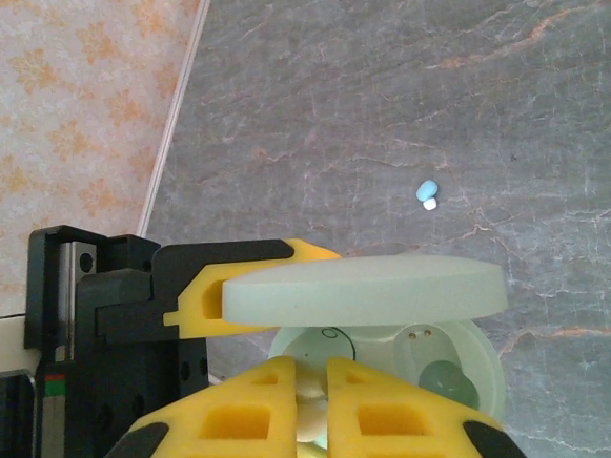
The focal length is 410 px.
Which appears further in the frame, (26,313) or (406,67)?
(406,67)

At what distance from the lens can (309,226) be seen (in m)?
0.454

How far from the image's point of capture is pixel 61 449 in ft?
0.337

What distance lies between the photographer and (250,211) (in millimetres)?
502

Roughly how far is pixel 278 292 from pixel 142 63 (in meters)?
0.672

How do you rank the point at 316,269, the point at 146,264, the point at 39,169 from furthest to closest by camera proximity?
the point at 39,169, the point at 146,264, the point at 316,269

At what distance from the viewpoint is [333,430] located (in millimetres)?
64

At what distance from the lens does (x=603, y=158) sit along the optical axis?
31.4cm

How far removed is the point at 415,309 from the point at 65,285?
0.314ft

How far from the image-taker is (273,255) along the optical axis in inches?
4.62

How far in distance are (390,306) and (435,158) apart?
349 mm

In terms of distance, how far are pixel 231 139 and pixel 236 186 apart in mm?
66

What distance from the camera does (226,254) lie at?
0.110m

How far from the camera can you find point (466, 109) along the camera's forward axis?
0.377 metres

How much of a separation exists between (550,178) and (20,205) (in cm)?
62.0

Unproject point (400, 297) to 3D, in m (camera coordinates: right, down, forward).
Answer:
(0.015, 0.011, 0.066)

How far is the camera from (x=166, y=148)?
60.7 cm

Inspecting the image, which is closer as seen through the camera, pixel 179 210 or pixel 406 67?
pixel 406 67

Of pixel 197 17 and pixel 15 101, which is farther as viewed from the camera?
pixel 197 17

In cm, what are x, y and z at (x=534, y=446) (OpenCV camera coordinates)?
(17.8, 17.0, 31.6)

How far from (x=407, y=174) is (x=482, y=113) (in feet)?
0.283

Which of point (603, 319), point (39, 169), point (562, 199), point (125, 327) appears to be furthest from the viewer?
point (39, 169)

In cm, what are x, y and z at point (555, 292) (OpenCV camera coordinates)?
(19.9, 5.1, 32.1)
